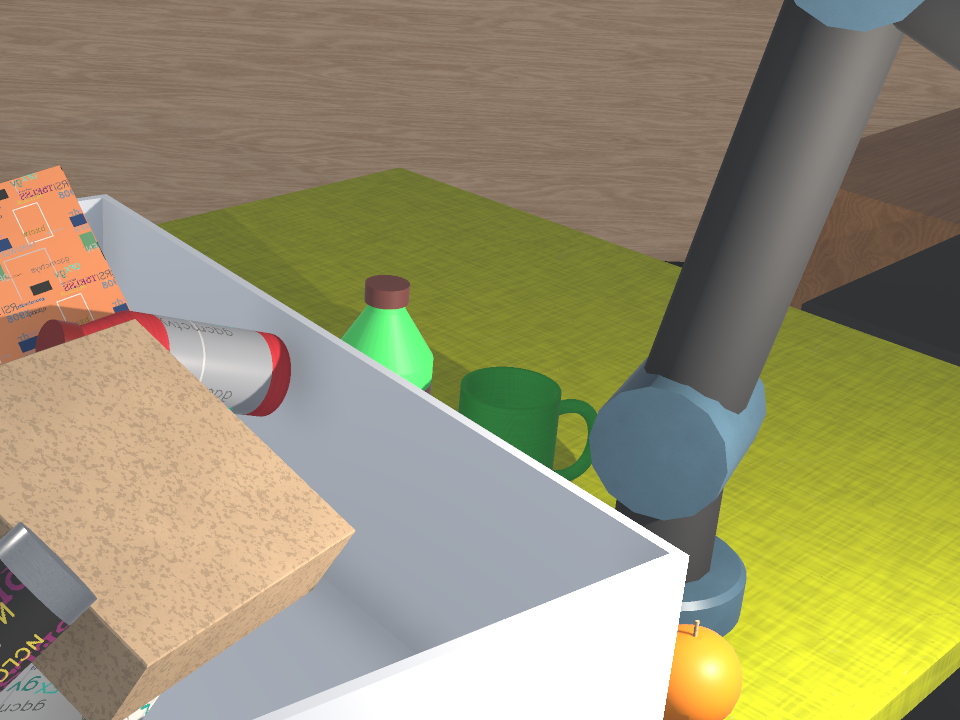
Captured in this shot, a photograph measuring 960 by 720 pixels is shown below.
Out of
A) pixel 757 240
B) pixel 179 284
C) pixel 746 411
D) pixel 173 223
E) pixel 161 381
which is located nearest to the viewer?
pixel 161 381

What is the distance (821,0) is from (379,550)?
0.411m

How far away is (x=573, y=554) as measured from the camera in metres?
0.785

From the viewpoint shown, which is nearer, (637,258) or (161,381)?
(161,381)

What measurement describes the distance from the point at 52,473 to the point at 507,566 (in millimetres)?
258

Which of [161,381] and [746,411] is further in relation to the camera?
[746,411]

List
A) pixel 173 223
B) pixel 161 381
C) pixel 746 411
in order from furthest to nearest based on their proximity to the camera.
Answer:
pixel 173 223, pixel 746 411, pixel 161 381

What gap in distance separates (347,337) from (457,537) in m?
0.212

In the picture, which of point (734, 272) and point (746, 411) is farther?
point (746, 411)

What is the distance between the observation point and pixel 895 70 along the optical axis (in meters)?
3.793

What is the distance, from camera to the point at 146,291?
1105 mm

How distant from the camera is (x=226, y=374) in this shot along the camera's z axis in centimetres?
90.3

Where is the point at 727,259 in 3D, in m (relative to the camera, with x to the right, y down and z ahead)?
(0.140, -0.057, 0.864)

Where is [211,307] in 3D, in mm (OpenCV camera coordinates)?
(-182, -36, 1034)

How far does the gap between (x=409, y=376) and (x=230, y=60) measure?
273.9 cm

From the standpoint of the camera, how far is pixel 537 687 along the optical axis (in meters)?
0.688

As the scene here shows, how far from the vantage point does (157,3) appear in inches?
138.84

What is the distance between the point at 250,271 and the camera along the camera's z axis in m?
1.484

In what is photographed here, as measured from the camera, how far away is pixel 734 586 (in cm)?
96.2

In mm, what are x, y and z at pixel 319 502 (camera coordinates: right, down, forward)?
(-83, 73, 785)

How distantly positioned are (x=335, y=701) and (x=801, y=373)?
847 millimetres

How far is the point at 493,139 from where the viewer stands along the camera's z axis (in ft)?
12.307

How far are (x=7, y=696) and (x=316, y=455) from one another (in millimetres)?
293
